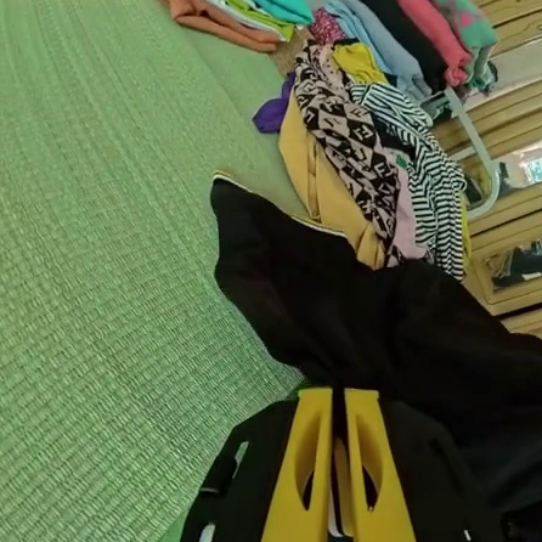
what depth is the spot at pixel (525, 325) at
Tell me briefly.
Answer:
Measured from the camera, the spot at pixel (525, 325) is 1147 mm away.
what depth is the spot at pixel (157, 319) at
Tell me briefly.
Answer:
Measured from the camera, the spot at pixel (157, 319) is 273 mm away.
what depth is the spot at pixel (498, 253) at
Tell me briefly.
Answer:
Measured from the camera, the spot at pixel (498, 253) is 1226 mm away.
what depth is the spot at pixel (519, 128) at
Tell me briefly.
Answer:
Measured from the camera, the spot at pixel (519, 128) is 1055 mm away.
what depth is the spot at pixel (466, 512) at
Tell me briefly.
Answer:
Measured from the camera, the spot at pixel (466, 512) is 55 mm away.
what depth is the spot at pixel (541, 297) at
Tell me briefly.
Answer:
Measured from the camera, the spot at pixel (541, 297) is 1105 mm away.
